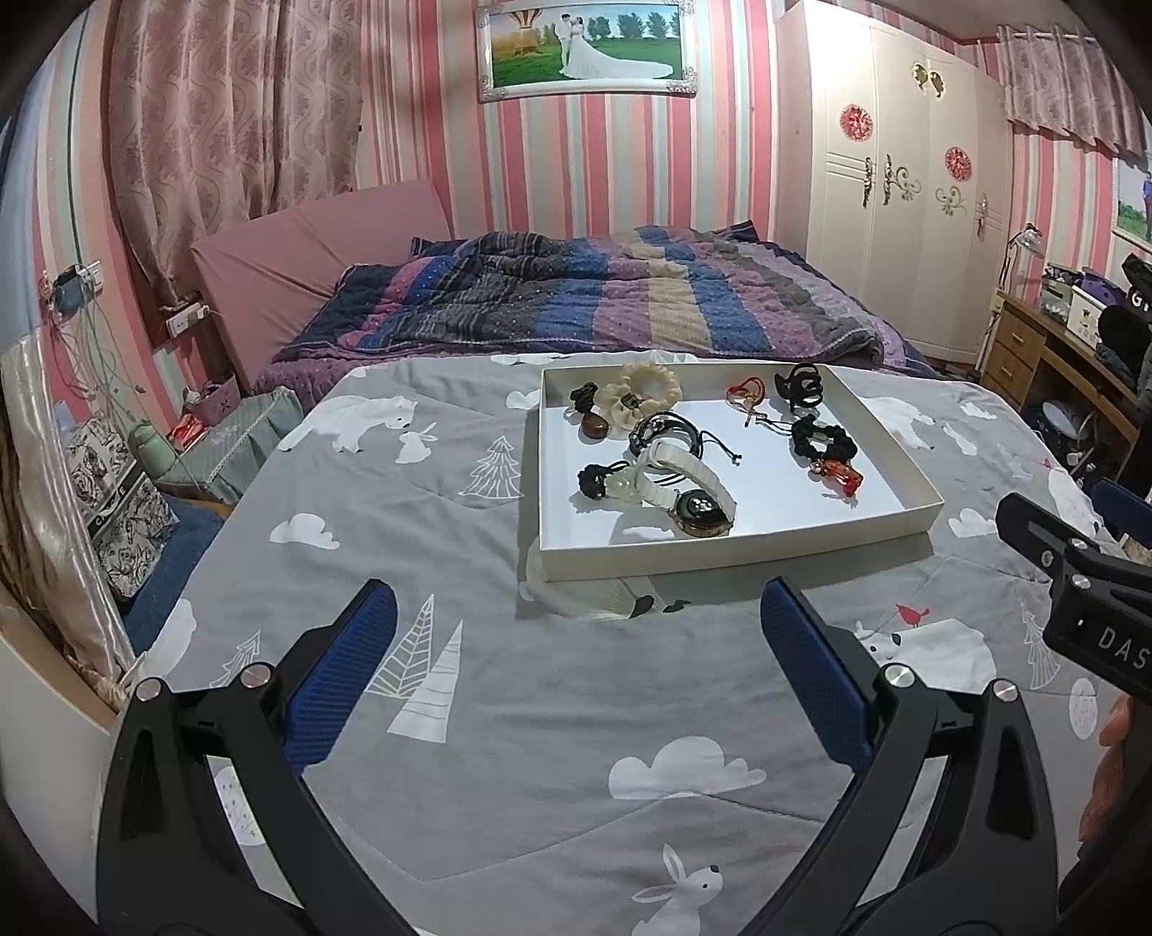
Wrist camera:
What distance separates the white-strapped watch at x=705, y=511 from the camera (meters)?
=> It's about 0.311 m away.
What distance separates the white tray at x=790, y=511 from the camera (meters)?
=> It's about 0.324 m away.
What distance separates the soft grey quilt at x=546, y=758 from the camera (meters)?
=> It's about 0.192 m away.
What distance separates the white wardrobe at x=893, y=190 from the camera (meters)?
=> It's about 1.642 m away.
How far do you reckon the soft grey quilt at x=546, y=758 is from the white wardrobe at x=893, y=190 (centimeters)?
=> Somewhere around 282.3 cm.
